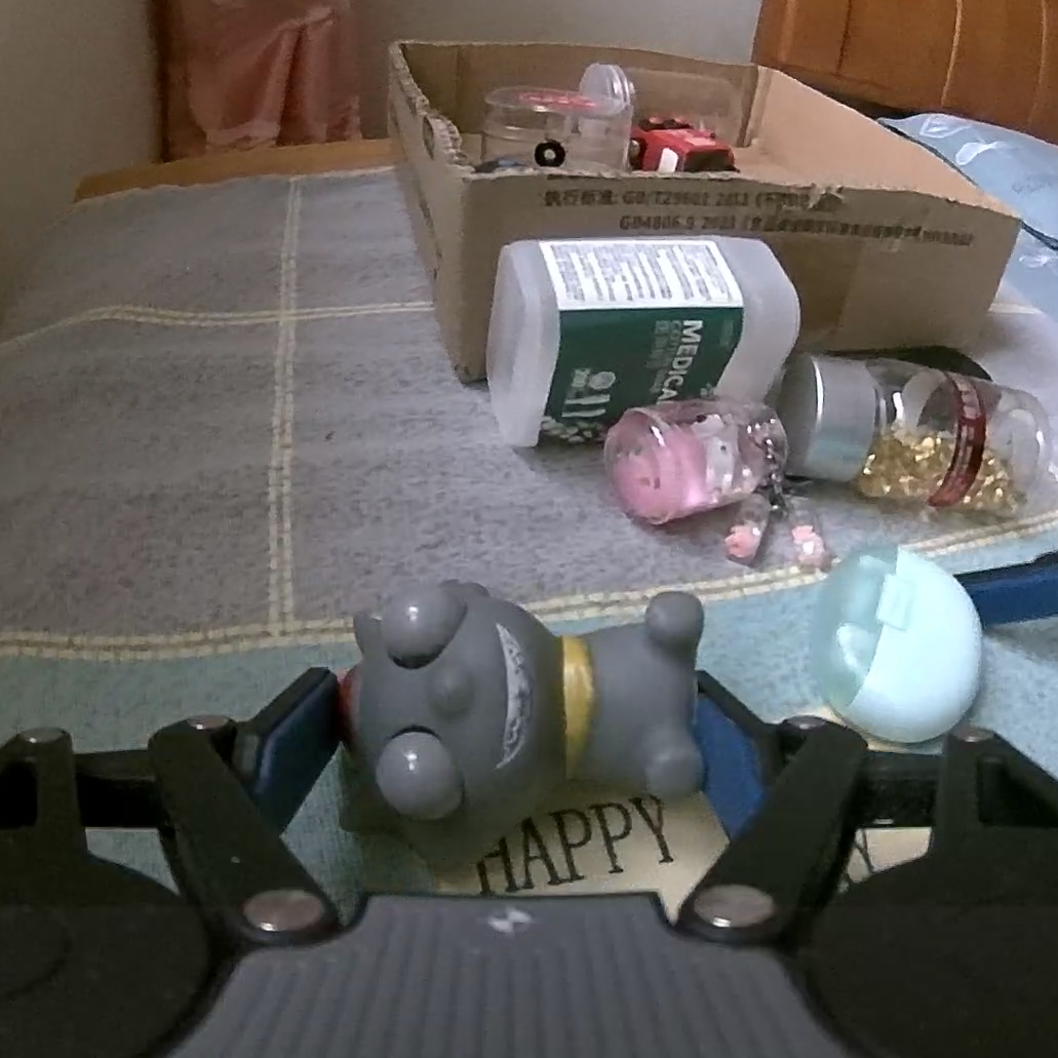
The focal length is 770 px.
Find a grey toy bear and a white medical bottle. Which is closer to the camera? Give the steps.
Grey toy bear: at (519, 708), depth ≈ 13.1 cm
White medical bottle: at (642, 339), depth ≈ 20.2 cm
Comparison: 13.1 < 20.2
Answer: grey toy bear
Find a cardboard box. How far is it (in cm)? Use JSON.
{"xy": [725, 225], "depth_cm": 23.7}
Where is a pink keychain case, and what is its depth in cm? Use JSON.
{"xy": [697, 462], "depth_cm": 21.4}
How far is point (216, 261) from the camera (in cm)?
30.9
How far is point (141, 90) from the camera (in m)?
0.698
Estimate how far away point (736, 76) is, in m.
0.431
